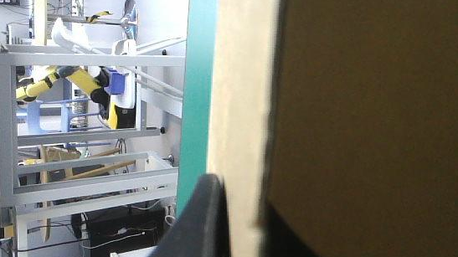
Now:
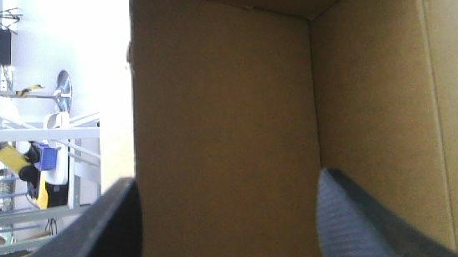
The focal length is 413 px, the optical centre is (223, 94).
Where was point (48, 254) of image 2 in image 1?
on the gripper
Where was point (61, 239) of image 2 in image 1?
on the gripper
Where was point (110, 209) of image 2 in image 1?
on the gripper
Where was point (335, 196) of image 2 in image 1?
on the gripper
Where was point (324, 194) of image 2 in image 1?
on the gripper
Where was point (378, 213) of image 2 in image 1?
on the gripper
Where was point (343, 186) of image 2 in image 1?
on the gripper
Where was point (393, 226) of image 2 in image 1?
on the gripper
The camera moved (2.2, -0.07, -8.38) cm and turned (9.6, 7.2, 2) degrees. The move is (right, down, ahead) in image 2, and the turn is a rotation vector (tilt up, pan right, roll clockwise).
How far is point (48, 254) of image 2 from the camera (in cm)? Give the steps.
Same point in image 1: it moves with the camera, so can't triangulate
Depth by eye ~ 7.9 cm
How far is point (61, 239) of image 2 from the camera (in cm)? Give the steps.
Same point in image 1: it moves with the camera, so can't triangulate
Depth by eye ~ 8.4 cm
